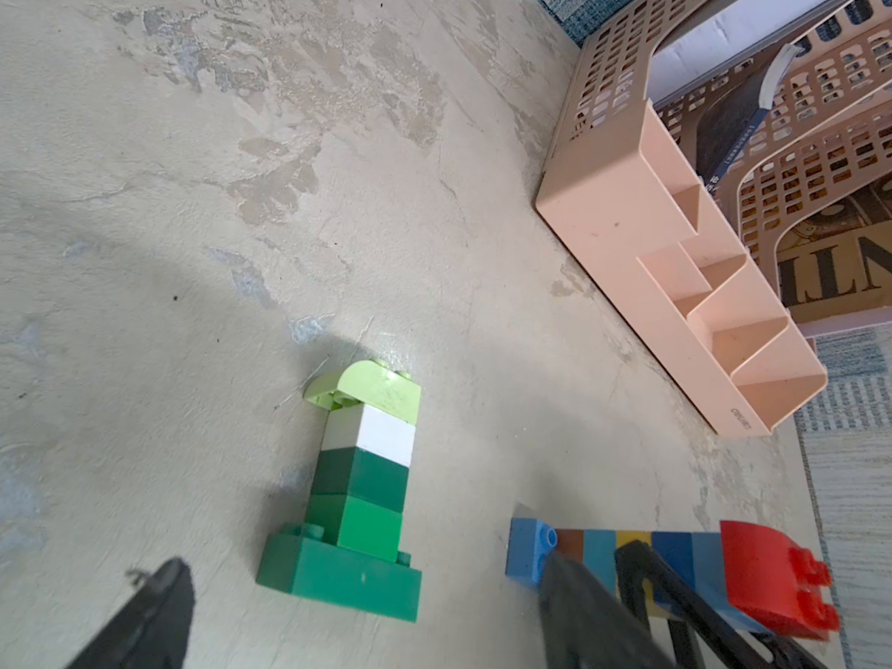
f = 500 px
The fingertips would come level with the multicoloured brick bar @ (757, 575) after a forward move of 3 in.
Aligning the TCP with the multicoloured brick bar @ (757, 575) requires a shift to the right.
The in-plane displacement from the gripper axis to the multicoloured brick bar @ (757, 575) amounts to 6 in right and 4 in down.
